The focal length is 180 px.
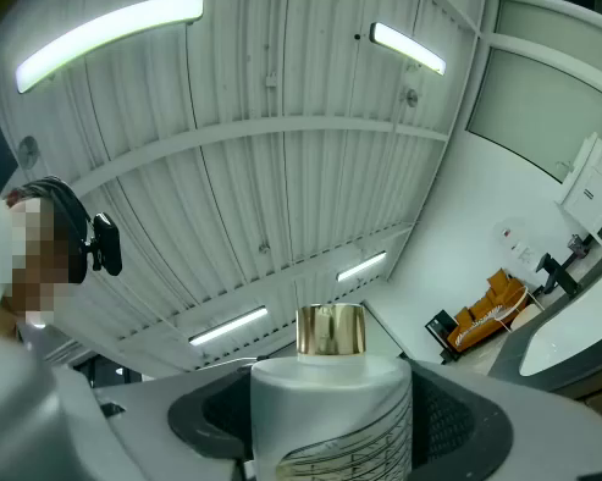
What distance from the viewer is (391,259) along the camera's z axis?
172.96 inches

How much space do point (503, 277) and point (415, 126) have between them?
2.786 m

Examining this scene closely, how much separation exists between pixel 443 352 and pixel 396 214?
3.348 m

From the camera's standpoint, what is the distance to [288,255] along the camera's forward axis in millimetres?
2630

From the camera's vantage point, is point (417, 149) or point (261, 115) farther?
point (417, 149)

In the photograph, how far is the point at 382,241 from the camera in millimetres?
3266

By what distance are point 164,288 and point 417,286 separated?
16.254 ft

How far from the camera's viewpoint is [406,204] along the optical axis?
3.267 meters

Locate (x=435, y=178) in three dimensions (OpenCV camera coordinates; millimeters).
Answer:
(2486, -1278, 2930)

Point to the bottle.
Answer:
(333,444)

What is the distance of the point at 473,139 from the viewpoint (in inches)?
81.58

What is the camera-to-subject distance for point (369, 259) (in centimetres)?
317.7

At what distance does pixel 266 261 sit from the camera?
2.506m

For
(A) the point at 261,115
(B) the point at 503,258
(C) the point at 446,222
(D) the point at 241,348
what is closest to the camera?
(A) the point at 261,115

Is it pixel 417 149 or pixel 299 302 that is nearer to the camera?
pixel 417 149

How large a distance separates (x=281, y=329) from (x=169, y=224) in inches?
128.77

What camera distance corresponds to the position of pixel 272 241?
2.335 meters

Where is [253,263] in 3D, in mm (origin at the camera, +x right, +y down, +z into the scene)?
(-626, 286, 2411)
